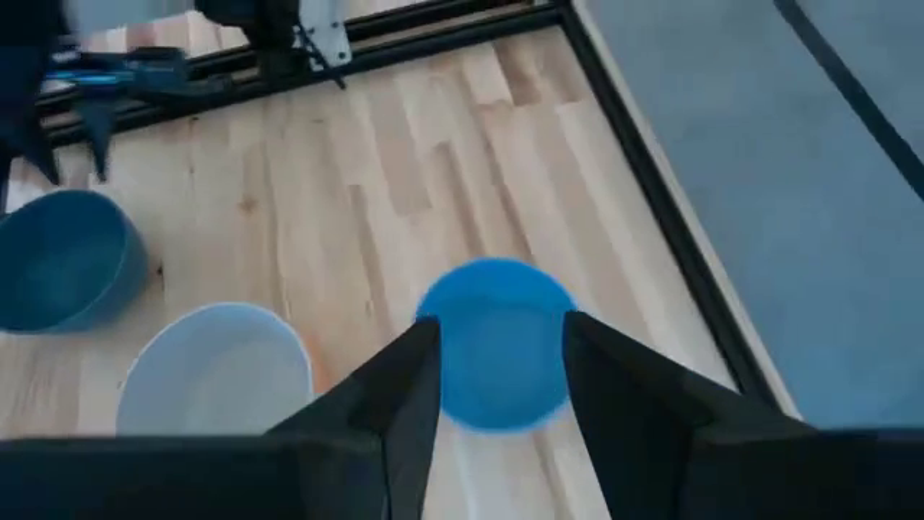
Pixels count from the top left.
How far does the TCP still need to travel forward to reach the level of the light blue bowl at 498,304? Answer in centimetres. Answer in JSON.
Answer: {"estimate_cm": 32.6}
